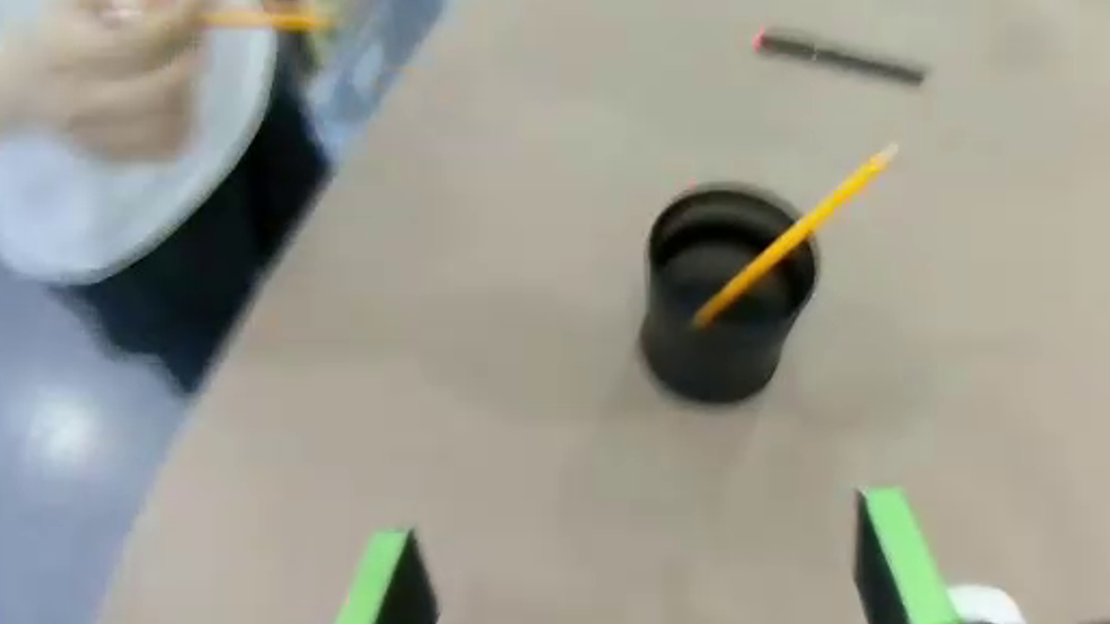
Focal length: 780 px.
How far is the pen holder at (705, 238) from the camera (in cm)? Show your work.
Physical span ≈ 11.6 cm
Edges: (719, 401), (738, 188)
Span in the image = √((738 − 719)² + (401 − 188)²) = 214 px
Distance = focal length × physical span ÷ span in the image = 780 × 11.6 ÷ 214 = 42.3 cm
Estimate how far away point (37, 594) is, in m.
1.22
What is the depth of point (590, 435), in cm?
42.9
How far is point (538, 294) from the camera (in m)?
0.47
